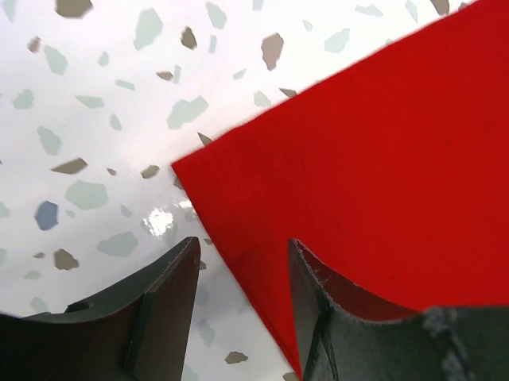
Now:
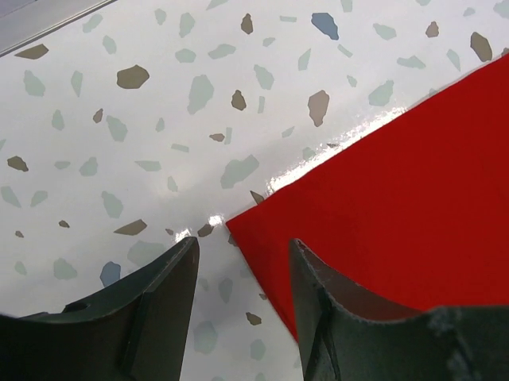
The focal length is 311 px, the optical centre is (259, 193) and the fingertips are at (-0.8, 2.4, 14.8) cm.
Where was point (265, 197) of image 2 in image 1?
[213, 139]
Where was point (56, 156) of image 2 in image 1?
out of view
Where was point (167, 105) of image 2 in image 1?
[111, 39]
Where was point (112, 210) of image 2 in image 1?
[49, 147]
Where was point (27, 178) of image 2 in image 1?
out of view
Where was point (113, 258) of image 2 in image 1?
[49, 197]
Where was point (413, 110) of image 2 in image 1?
[369, 59]
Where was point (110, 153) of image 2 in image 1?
[48, 86]
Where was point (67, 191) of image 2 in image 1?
out of view
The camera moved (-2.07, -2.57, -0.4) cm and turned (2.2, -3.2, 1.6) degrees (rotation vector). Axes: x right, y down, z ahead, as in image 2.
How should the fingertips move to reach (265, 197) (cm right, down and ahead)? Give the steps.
Match in image 1: (213, 139)
Lens distortion: small
Without the rotation = (213, 139) rotated by (-2.2, 3.2, -1.6) degrees = (230, 153)
Disparity in y = 153 - 197 = -44 px
Pixels from centre = 153 - 193 = -40 px
Depth = (focal length * move down - pixels from centre * move ahead) / disparity = (311 * (-2.57) - (-40) * (-0.4)) / (-44) = (-799.27 - 16) / (-44) = -815.27 / (-44) = 18.5 cm
Right of the camera = (x - centre x) * depth / focal length = (265 - 259) * 18.5 / 311 = 0.4 cm
Down from the camera = (y - centre y) * depth / focal length = (197 - 193) * 18.5 / 311 = 0.2 cm
From the fingertips = (right, down, depth) - fingertips = (0.4, 0.2, 18.5) - (-0.8, 2.4, 14.8) = (1.2, -2.2, 3.7) cm
Between the fingers? no
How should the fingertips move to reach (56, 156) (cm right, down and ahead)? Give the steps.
Match in image 1: out of view, so can't triangulate
Estimated depth ~ 17.9 cm
Right of the camera ~ -11.9 cm
Down from the camera ~ -2.1 cm
From the fingertips = (right, down, depth) - fingertips = (-11.9, -2.1, 17.9) - (-0.8, 2.4, 14.8) = (-11.1, -4.5, 3.1) cm
Between the fingers? no
